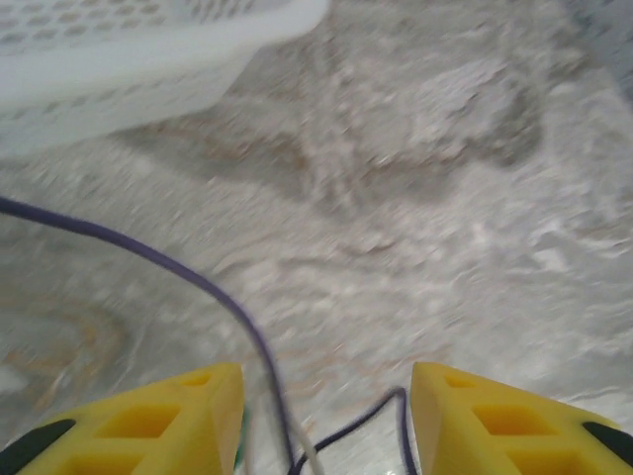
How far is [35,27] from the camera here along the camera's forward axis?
0.725ft

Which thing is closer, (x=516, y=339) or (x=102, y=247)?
(x=102, y=247)

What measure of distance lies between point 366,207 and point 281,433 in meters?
0.149

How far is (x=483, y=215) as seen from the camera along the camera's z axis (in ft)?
0.982

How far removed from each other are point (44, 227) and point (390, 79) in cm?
25.9

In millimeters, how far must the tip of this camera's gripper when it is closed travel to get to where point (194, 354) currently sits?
133

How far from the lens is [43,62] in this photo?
4.64 inches

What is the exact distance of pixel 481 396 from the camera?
2.85 inches

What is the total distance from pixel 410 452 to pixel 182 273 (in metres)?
0.167

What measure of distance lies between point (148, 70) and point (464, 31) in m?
0.332

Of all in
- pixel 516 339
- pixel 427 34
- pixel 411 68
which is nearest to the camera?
pixel 516 339

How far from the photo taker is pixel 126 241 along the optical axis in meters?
0.209

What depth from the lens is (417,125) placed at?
0.306 meters

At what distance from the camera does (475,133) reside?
0.324 metres

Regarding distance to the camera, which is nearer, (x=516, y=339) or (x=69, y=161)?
(x=69, y=161)

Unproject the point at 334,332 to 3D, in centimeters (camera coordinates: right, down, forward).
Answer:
(0.8, 5.7, 23.2)

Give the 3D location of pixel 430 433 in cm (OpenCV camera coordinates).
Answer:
(2.2, 4.0, 7.9)

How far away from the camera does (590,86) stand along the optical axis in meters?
0.405

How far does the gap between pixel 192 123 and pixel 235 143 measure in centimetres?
2.9

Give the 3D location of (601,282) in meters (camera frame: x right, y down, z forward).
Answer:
(0.234, 0.037, 0.320)

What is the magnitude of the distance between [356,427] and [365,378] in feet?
0.090

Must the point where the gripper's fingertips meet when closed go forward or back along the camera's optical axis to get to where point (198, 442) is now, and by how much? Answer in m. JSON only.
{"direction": "back", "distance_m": 0.028}

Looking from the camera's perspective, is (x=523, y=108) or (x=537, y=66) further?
(x=537, y=66)

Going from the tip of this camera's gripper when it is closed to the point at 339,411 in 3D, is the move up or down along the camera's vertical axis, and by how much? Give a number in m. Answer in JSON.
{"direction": "down", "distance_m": 0.063}

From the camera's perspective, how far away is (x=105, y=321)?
19.5 cm

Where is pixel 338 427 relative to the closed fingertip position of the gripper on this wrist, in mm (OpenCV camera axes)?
(8, 71, 124)

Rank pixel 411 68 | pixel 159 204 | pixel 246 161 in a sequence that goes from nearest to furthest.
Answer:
pixel 159 204 < pixel 246 161 < pixel 411 68
